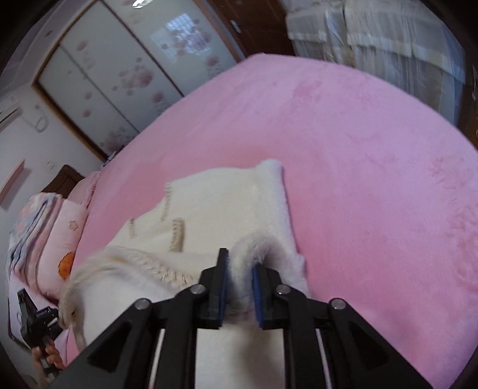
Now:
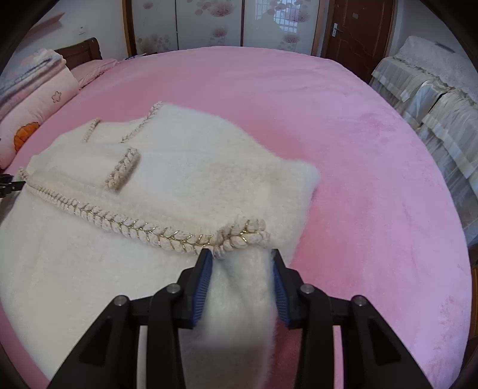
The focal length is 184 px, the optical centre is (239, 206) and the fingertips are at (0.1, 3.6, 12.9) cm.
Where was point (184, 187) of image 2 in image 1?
[216, 219]
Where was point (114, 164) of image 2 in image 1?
[170, 232]
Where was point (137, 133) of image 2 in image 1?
[168, 209]
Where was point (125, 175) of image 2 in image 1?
[181, 235]
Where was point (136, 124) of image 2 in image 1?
[162, 205]
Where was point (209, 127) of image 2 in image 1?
[208, 178]
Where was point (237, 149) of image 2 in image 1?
[230, 180]
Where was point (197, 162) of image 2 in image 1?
[215, 201]
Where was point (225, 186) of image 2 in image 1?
[235, 206]
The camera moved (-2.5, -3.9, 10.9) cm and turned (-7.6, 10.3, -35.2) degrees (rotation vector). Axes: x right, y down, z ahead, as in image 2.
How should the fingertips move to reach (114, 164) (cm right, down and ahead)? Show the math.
Same point in image 1: (170, 232)
Lens distortion: too large to triangulate
Estimated depth ≈ 16.9 cm
Right of the camera ≈ -14.2 cm
Down from the camera ≈ -4.7 cm
Offset = (right, down, depth) − fingertips = (-14.2, -4.7, 16.9) − (0.1, 3.6, 12.9) = (-14.3, -8.3, 4.0) cm
Between the fingers? no
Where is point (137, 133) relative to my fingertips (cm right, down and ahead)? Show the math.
Same point in image 1: (168, 209)
Lens distortion: too large to triangulate
Estimated depth ≈ 22.0 cm
Right of the camera ≈ -14.7 cm
Down from the camera ≈ -10.4 cm
Offset = (right, down, depth) − fingertips = (-14.7, -10.4, 22.0) − (0.1, 3.6, 12.9) = (-14.8, -14.0, 9.1) cm
Between the fingers? no
